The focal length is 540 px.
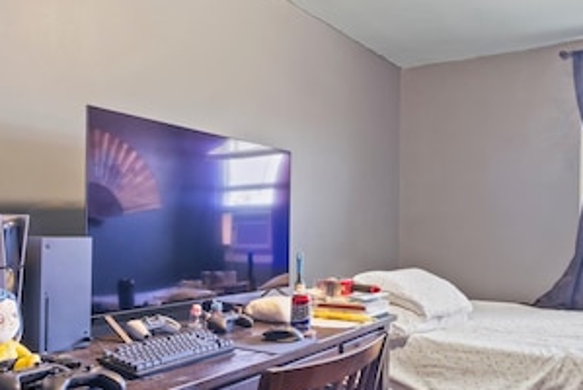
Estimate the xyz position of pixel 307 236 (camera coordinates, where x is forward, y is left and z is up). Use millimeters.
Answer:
(3066, -94, -246)

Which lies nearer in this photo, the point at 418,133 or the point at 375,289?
the point at 375,289

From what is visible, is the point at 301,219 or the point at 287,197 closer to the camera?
the point at 287,197

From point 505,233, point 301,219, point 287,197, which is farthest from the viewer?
point 505,233

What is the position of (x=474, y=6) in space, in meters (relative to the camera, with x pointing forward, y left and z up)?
(3.09, -1.05, 1.06)

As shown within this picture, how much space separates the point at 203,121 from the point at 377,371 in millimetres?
1477

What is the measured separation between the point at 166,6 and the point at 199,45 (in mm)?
214

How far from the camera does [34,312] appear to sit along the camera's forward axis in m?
1.40

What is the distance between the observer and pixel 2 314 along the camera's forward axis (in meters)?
1.22

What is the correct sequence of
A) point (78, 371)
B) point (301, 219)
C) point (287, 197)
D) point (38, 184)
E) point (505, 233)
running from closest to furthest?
point (78, 371)
point (38, 184)
point (287, 197)
point (301, 219)
point (505, 233)

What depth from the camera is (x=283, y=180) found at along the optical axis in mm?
2381

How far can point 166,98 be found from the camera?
7.36 ft

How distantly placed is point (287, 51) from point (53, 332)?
2.02m

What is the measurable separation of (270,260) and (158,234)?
626 millimetres

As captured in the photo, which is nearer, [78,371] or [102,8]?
[78,371]

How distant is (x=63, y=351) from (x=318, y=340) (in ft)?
2.39

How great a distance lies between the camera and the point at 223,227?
2.04 metres

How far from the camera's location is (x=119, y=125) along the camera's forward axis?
1645 mm

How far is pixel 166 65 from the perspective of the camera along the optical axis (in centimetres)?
225

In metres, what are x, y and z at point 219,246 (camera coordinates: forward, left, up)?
(2.02, 0.27, -0.20)

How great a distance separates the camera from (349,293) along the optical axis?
2395 millimetres

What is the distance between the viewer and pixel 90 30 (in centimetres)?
197

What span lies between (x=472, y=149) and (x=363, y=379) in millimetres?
3056
